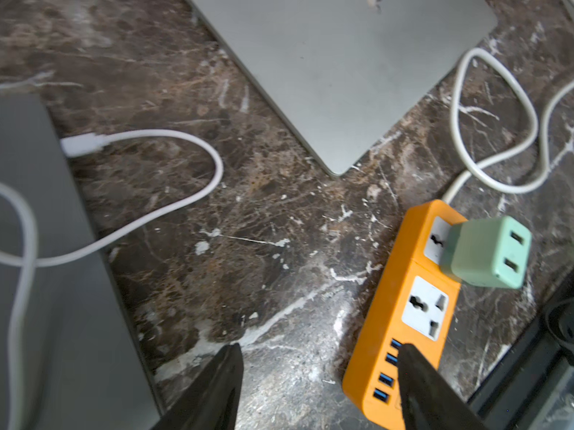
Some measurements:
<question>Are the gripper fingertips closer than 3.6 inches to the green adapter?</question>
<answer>no</answer>
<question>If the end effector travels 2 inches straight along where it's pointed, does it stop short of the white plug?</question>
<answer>yes</answer>
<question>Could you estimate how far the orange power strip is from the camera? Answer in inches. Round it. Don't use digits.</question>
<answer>seven inches</answer>
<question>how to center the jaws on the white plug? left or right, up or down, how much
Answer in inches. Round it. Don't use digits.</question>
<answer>left by six inches, up by two inches</answer>
